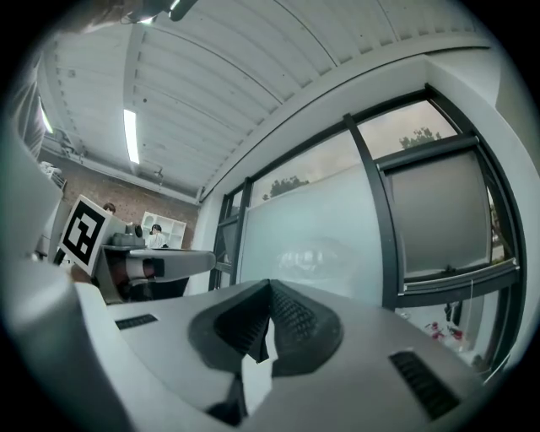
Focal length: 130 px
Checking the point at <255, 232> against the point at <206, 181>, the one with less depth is the point at <255, 232>.
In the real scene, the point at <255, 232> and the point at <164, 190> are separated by 267 cm, point to point.
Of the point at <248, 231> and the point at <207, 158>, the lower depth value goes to the point at <248, 231>.
